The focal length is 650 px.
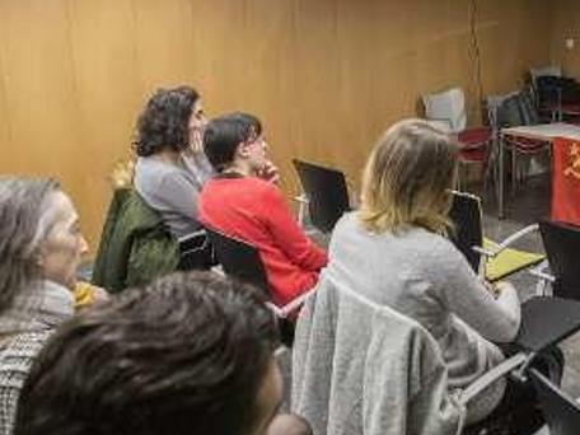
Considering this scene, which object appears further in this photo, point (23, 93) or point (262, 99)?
point (262, 99)

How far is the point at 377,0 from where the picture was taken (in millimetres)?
5737

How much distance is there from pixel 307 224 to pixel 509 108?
2762 millimetres

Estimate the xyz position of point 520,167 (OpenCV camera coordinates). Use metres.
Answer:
(2.43, -0.53, 6.53)

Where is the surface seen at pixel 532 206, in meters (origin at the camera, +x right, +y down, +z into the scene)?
(2.21, -0.09, 5.64)

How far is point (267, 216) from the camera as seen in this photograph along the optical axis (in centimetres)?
232

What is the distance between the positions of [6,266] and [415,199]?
0.93m

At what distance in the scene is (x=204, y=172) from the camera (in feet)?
10.2

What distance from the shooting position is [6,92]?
4.38 metres

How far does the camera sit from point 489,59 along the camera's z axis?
6.63 m

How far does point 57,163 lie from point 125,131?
1.62ft

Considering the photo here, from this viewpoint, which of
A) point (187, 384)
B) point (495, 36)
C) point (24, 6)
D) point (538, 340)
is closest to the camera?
point (187, 384)

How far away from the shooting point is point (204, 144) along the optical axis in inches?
104

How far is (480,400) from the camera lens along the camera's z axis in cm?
163

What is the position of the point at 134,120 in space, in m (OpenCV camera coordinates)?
(-1.09, -0.70, 4.86)

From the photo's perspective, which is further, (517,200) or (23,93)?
(517,200)

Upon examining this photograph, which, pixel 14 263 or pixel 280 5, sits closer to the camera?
pixel 14 263

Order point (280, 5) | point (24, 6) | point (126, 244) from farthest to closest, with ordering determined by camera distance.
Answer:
1. point (280, 5)
2. point (24, 6)
3. point (126, 244)

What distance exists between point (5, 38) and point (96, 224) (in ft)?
4.45

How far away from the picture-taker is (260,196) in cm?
233

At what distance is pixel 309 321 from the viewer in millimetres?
1648

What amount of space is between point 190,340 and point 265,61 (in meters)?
4.85

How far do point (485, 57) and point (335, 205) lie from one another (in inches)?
156
